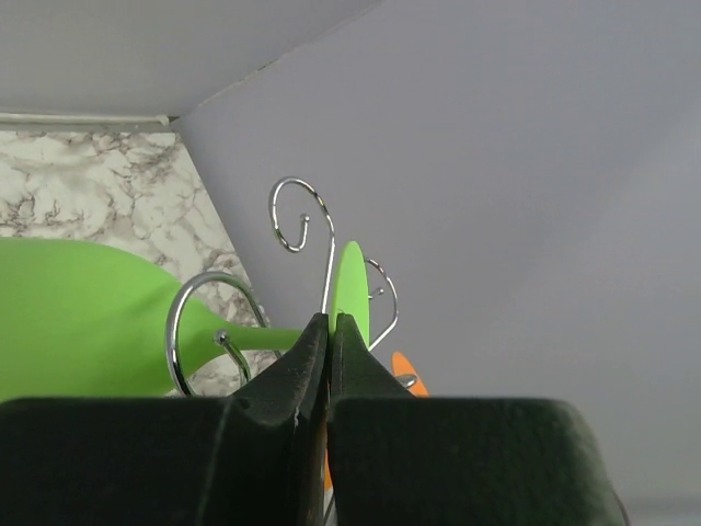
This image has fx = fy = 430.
Camera-to-spot at pixel <471, 346> range (inches)?
Answer:
30 inches
In this picture, how far from the camera is the spot at pixel <359, 147> (inches)?
Answer:
28 inches
how far away is the spot at pixel <686, 332> from the camera in this shot
Give it in inches.
Answer:
26 inches
What's the straight distance from the spot at pixel <128, 242> over to the spot at pixel <359, 147> (inches)?
Answer:
15 inches
Let me know the depth of the spot at pixel <128, 242>. Give it in inches.
Answer:
22 inches
